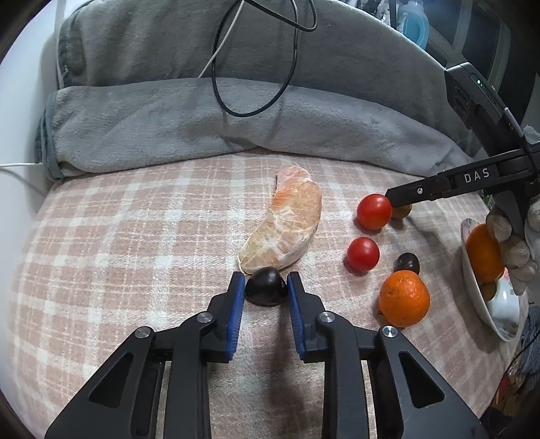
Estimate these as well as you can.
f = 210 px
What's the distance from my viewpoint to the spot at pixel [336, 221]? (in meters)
Looks like 0.171 m.
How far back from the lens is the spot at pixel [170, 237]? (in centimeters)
Roughly 13.4 cm.
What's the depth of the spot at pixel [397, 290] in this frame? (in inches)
The camera is 4.2 in from the spot at pixel [397, 290].
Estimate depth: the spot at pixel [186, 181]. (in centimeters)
Around 16.9 cm.
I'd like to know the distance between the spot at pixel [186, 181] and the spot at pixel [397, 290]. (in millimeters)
182 mm
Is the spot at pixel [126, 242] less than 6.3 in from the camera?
yep
